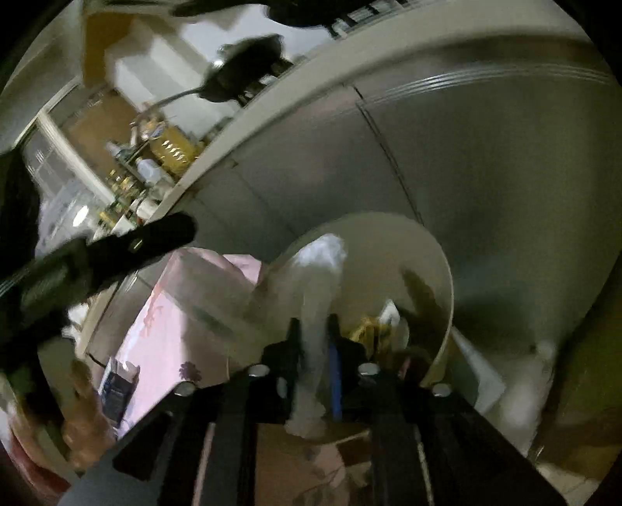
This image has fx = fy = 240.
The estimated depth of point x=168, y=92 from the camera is 0.797 metres.
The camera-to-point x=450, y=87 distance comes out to 0.156 metres.
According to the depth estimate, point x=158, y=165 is 0.921 metres from the camera.
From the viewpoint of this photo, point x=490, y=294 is 0.371 metres away.
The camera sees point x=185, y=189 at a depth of 0.750 metres.
